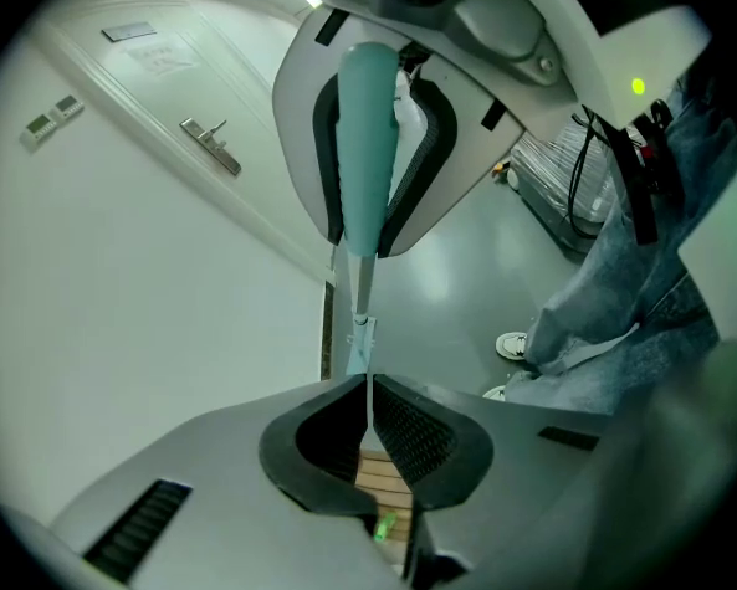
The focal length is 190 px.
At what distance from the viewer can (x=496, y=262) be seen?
96.8 cm

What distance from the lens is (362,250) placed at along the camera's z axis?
0.103m

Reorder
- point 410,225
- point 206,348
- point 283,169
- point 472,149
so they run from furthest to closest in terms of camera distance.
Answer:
point 283,169, point 206,348, point 410,225, point 472,149

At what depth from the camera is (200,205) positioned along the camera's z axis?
57.8cm

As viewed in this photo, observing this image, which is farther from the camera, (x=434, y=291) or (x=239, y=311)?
(x=434, y=291)

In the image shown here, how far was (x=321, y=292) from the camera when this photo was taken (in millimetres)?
1276

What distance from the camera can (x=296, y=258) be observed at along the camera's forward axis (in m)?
1.082

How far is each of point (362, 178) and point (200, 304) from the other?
0.789m

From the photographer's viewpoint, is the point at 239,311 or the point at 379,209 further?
the point at 239,311

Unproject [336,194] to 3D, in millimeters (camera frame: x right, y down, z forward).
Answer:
(-16, -49, 84)

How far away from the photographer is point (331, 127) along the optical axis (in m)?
0.061

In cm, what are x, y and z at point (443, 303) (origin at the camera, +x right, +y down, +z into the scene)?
(42.4, 5.2, 102.8)

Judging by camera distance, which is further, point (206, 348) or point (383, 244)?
point (206, 348)

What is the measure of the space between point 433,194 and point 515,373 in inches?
41.41

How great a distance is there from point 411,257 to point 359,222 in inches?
46.66

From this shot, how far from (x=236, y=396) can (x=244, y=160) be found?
117.0 cm

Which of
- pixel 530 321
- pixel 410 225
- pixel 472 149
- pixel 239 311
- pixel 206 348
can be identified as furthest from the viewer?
pixel 530 321

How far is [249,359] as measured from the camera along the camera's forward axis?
70.0cm

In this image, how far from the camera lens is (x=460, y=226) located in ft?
3.748

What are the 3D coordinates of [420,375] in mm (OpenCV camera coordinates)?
(275, 432, 944)

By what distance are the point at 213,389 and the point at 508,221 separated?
174.9 centimetres

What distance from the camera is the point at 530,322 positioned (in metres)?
0.792

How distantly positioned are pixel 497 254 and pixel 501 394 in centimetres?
77.6
